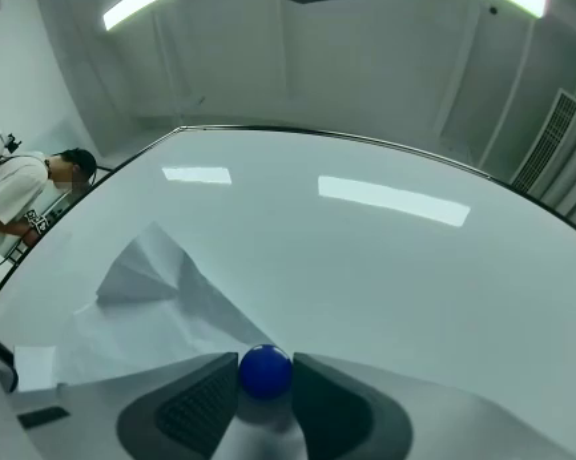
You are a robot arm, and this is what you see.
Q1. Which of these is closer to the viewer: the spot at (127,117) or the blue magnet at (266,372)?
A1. The blue magnet at (266,372)

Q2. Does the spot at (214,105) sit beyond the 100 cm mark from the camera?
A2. Yes

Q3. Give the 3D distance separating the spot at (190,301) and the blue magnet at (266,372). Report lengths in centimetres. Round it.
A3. 7 cm

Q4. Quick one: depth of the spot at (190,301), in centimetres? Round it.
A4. 12 cm

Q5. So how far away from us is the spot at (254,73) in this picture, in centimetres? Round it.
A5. 175 cm

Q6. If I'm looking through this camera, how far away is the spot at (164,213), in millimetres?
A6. 193 mm

